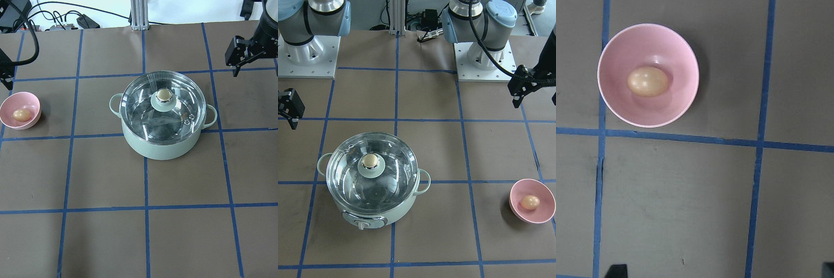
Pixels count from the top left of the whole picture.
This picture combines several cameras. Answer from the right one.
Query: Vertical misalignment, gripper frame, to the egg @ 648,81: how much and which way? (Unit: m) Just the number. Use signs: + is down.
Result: -0.132
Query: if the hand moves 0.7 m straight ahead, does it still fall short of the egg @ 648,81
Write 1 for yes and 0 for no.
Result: 0
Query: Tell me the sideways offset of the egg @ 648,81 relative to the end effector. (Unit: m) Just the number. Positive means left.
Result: 0.081
